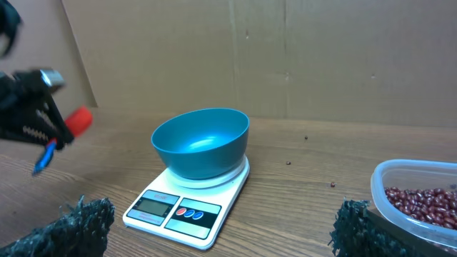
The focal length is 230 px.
What is the separation between the fingertips and the display @ (150, 206) (inches)? 12.0
For alignment with the white scale @ (178, 210), what lateral step should the arm take (inches)? Positive means right. -2.8
Which way, and how far, should the hand shift sideways to be centered on the blue bowl @ (198, 140) (inches)? Positive means right. -2.3
Range to the white scale @ (178, 210) (inches)? 13.4
